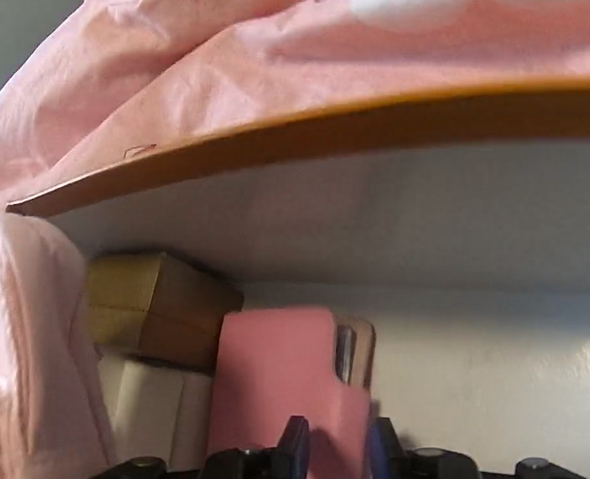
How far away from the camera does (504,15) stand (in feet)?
0.595

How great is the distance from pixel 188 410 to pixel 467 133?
17.2 cm

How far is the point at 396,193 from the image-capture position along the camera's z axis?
120 millimetres

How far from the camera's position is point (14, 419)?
0.097 metres

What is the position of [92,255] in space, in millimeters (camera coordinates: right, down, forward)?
(-104, 5, 234)

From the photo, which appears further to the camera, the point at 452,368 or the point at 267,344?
the point at 267,344

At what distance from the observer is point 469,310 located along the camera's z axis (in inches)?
6.93

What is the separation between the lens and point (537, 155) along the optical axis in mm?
88

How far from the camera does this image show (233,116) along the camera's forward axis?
27.2cm

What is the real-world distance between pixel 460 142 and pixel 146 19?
10.73 inches

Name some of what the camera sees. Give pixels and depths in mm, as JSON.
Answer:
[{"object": "tan carton", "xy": [153, 305], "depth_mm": 197}, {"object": "backpack", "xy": [17, 357], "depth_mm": 101}]

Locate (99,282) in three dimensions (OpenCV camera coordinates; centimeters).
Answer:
(-9.5, 1.8, 22.3)

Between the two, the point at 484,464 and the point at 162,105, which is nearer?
the point at 484,464

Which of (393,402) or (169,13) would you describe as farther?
(169,13)

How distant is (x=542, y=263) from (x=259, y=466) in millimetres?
103

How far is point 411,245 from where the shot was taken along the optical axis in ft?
0.486

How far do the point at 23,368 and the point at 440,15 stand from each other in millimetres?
208

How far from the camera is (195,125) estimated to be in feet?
0.942
